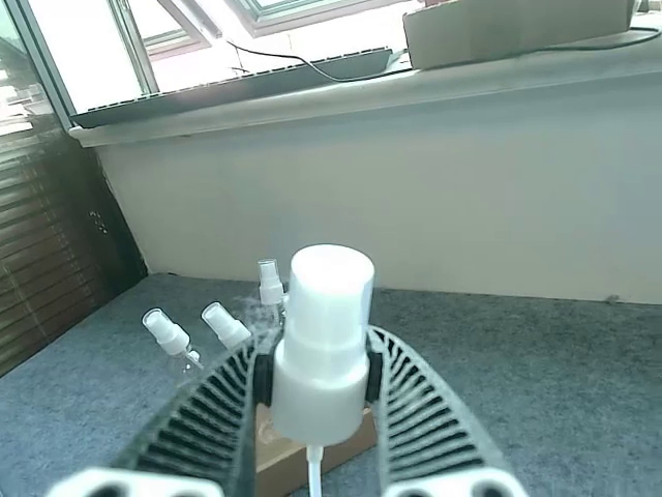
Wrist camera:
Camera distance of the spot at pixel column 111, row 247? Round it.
Depth: 0.78 m.
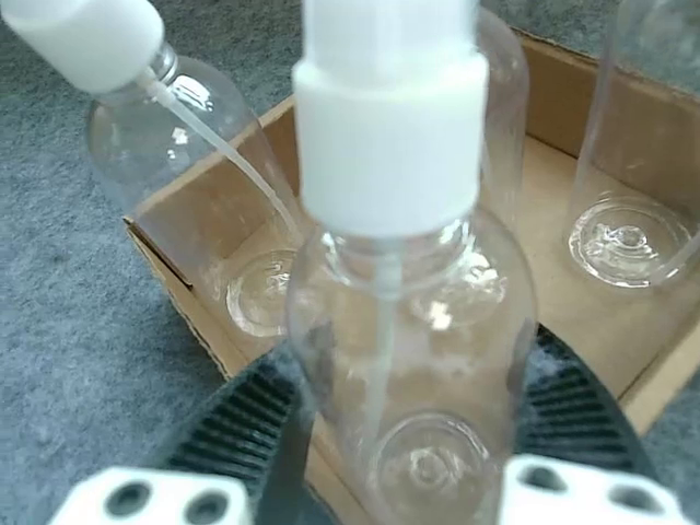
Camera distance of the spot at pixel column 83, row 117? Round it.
Depth: 0.29 m.
